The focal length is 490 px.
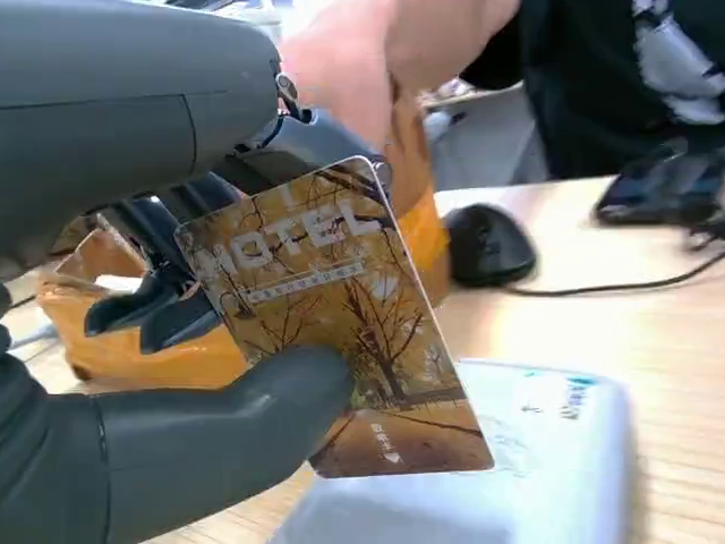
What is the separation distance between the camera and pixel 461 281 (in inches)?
13.26

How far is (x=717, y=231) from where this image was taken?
0.30 metres

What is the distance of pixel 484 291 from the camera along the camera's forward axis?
12.81 inches

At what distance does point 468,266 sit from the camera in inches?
13.20

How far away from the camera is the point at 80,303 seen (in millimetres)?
283
